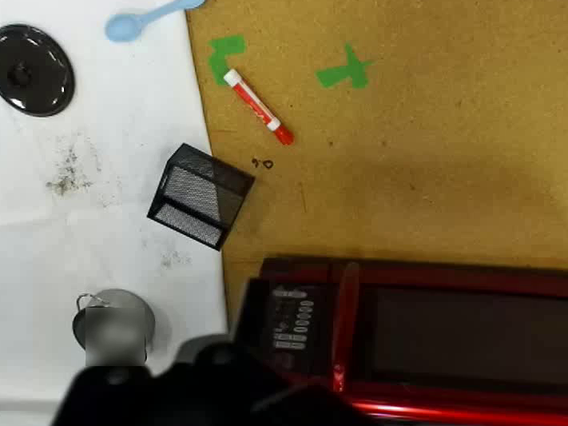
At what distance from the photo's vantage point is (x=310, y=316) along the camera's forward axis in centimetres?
75.3

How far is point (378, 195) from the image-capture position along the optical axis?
0.795 m

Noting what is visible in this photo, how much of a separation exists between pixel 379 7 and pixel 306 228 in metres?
0.319

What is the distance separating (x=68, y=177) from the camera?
87.2 cm

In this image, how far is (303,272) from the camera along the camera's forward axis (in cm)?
83.1

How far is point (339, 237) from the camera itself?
84.1 centimetres

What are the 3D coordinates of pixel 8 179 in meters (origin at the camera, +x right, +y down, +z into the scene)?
(-0.399, -0.048, 0.887)

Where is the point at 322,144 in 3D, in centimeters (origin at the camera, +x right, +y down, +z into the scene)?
(5.2, -9.1, 77.7)

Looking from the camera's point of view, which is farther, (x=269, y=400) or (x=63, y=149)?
(x=63, y=149)

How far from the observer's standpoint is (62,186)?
0.883 m

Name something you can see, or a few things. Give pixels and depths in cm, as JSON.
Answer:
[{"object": "blue spoon", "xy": [154, 17], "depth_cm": 72.2}, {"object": "black lid", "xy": [30, 70], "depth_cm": 78.0}]

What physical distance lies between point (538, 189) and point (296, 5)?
0.385 meters

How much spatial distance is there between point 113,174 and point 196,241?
0.153m

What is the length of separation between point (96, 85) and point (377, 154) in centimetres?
37.9

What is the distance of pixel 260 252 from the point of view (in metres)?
0.880

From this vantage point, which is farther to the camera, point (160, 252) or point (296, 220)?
point (160, 252)

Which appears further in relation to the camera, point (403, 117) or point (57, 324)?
point (57, 324)

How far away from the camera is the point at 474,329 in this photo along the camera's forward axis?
0.705 metres
